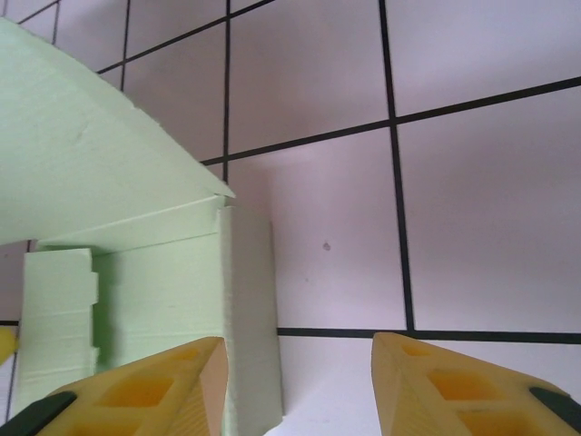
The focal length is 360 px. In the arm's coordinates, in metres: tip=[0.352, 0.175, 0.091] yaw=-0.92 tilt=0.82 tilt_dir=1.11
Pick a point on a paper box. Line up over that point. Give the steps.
Paper box: at (148, 263)
Going straight down, the gripper lands at: (375, 335)
Offset right in the image ≈ -0.142 m
Offset up in the image ≈ 0.044 m
Image right, in the arm's axes = (cos(yaw), sin(yaw)) = (cos(-0.92), sin(-0.92)) = (0.606, -0.796)
Image up, in the arm's axes = (-sin(yaw), cos(yaw)) = (0.796, 0.606)
Move = offset right * image right + offset up * image up = -0.142 * (0.606, -0.796) + 0.044 * (0.796, 0.606) = (-0.051, 0.140) m
New position = tip + move = (0.352, 0.175) + (-0.051, 0.140) = (0.301, 0.315) m
Distance to move = sqrt((-0.051)^2 + 0.140^2) = 0.149 m
Lined up to begin with (within 0.02 m)? 0.149 >= 0.02, so no
